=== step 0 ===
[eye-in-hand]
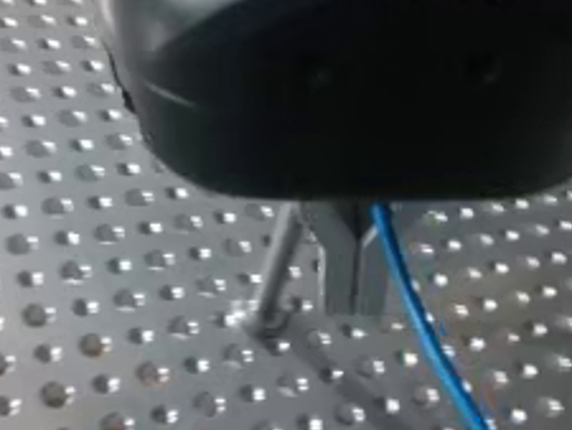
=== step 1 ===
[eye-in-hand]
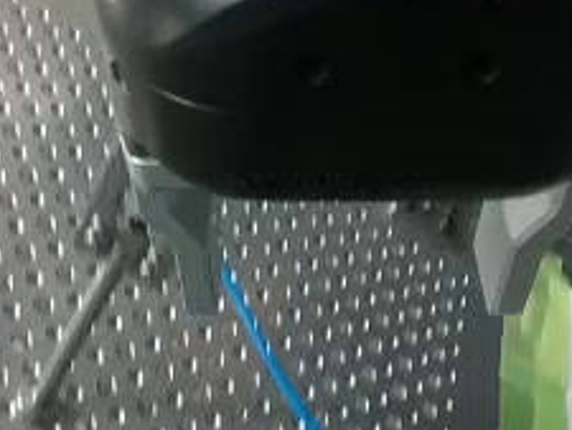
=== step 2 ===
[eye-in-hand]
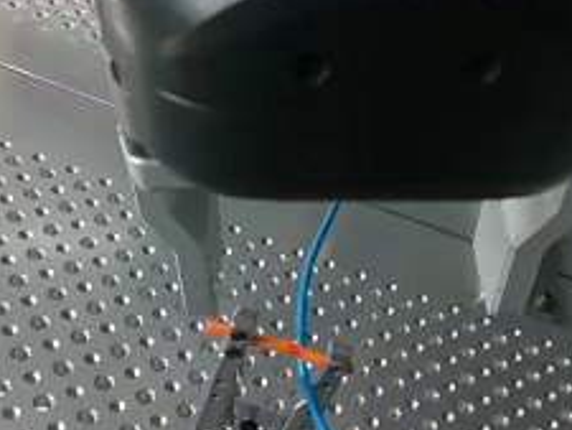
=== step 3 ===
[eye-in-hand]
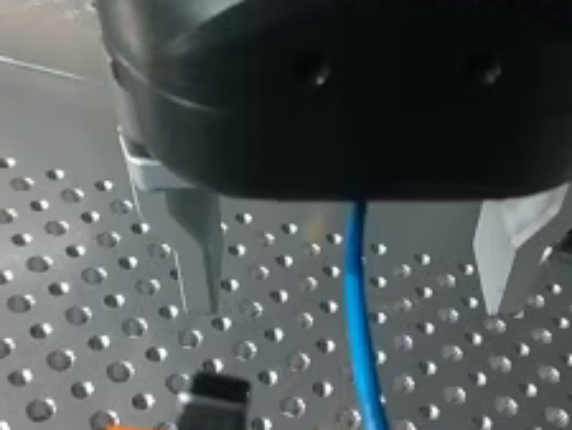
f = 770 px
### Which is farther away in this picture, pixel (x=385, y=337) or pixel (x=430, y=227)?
Between pixel (x=385, y=337) and pixel (x=430, y=227), the more distant from the lens is pixel (x=430, y=227).

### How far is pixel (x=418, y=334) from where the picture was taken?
The depth of pixel (x=418, y=334) is 11.8 in.

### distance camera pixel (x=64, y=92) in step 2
The distance between the camera and pixel (x=64, y=92) in step 2 comes out to 19.8 in.

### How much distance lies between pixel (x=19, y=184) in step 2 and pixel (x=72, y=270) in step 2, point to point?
The vector from pixel (x=19, y=184) in step 2 to pixel (x=72, y=270) in step 2 has a length of 2.6 in.

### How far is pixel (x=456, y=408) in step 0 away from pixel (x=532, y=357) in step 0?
Straight-line distance, pixel (x=456, y=408) in step 0 to pixel (x=532, y=357) in step 0: 1.6 in.

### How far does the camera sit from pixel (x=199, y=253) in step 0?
Relative to the camera, pixel (x=199, y=253) in step 0 sits at a depth of 10.8 in.

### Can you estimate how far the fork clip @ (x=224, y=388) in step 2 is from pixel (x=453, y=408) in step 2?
Going straight from pixel (x=453, y=408) in step 2 to the fork clip @ (x=224, y=388) in step 2 covers 9.2 in.

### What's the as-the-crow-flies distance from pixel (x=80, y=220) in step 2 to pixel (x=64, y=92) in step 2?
distance from pixel (x=80, y=220) in step 2 to pixel (x=64, y=92) in step 2 is roughly 4.5 in

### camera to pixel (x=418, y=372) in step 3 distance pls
The camera is separated from pixel (x=418, y=372) in step 3 by 11.3 in.

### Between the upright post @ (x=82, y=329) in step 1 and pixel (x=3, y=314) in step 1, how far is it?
The actual distance between pixel (x=3, y=314) in step 1 and the upright post @ (x=82, y=329) in step 1 is close to 3.0 in.

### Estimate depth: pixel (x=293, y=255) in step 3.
The distance between the camera and pixel (x=293, y=255) in step 3 comes out to 12.5 in.

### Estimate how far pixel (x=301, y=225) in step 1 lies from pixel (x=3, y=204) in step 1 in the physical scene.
The real-world distance between pixel (x=3, y=204) in step 1 and pixel (x=301, y=225) in step 1 is approximately 6.5 in.

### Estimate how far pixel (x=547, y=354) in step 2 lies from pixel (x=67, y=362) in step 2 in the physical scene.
The distance separating pixel (x=67, y=362) in step 2 and pixel (x=547, y=354) in step 2 is roughly 10.8 in.

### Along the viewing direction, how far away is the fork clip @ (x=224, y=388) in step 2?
The z-distance from the camera to the fork clip @ (x=224, y=388) in step 2 is 8.0 in.

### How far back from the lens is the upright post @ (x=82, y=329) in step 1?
The z-distance from the camera to the upright post @ (x=82, y=329) in step 1 is 10.7 in.

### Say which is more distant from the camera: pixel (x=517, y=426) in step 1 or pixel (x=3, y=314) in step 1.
Of the pair pixel (x=517, y=426) in step 1 and pixel (x=3, y=314) in step 1, the one farther out is pixel (x=517, y=426) in step 1.

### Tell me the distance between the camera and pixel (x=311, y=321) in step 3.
The depth at pixel (x=311, y=321) in step 3 is 11.7 in.

